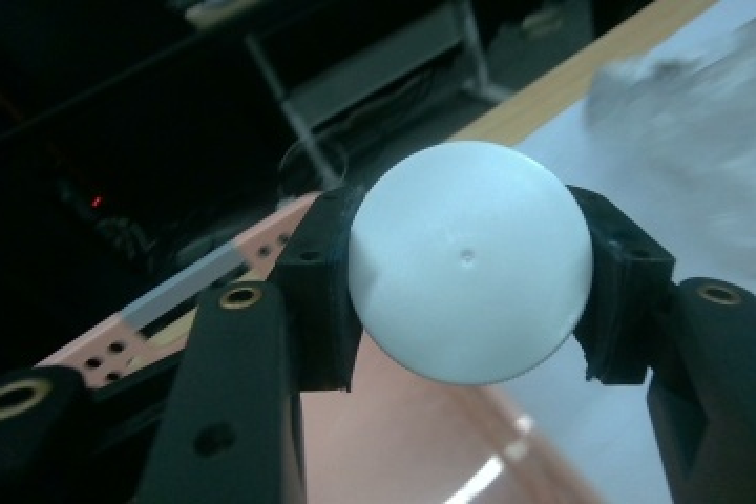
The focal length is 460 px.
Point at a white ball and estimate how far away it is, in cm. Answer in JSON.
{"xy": [471, 253], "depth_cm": 9.0}
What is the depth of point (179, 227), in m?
1.779
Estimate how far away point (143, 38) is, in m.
1.376
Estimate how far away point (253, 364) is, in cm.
6.3
